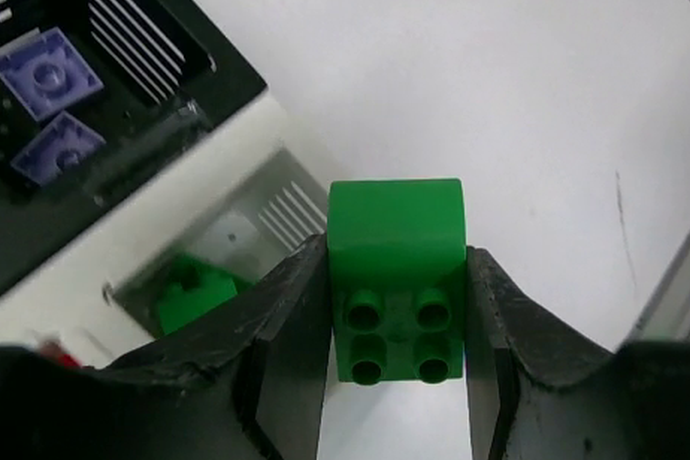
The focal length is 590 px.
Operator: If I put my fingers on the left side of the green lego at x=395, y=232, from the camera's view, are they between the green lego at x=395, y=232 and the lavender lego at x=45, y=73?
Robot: Yes.
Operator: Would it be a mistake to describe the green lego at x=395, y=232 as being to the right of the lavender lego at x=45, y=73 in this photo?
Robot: No.
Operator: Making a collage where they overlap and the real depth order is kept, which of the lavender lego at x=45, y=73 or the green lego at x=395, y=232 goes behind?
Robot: The lavender lego.
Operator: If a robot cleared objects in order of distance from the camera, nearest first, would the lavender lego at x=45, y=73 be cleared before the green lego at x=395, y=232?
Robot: No.
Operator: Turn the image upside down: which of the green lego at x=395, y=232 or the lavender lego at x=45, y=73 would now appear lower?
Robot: The lavender lego.
